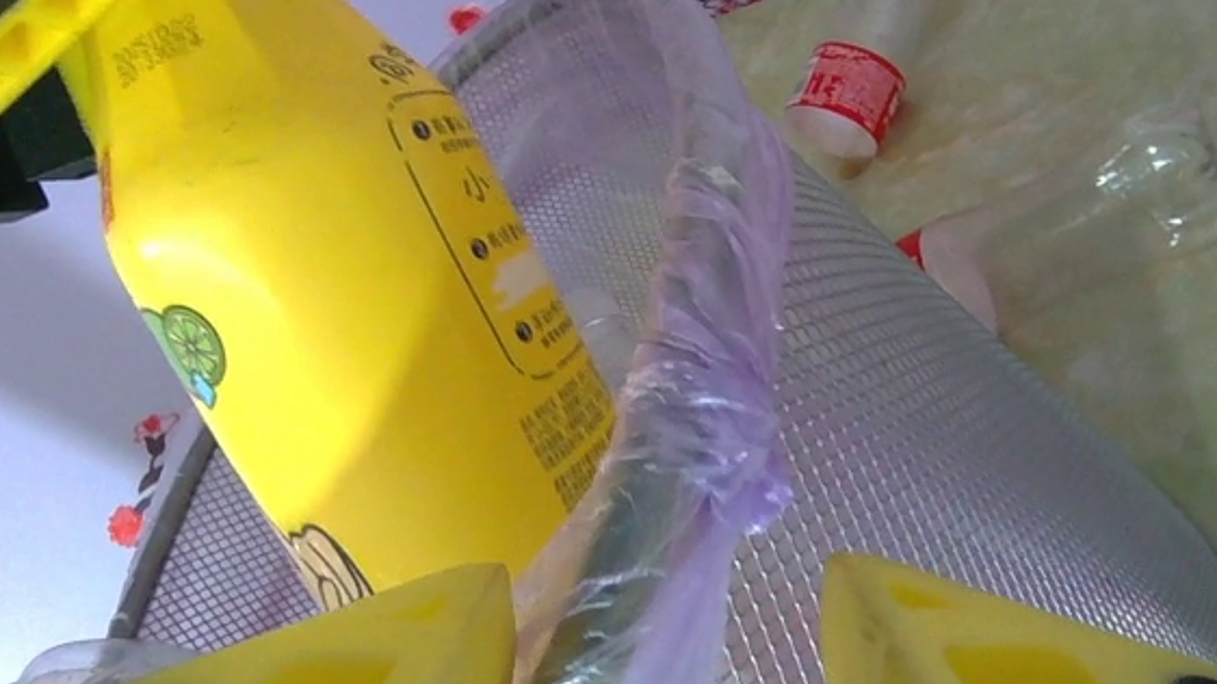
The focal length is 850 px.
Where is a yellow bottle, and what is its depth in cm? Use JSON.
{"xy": [325, 256], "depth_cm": 12.9}
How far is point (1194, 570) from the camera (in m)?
0.25
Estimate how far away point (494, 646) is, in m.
0.08
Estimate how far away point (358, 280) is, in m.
0.13
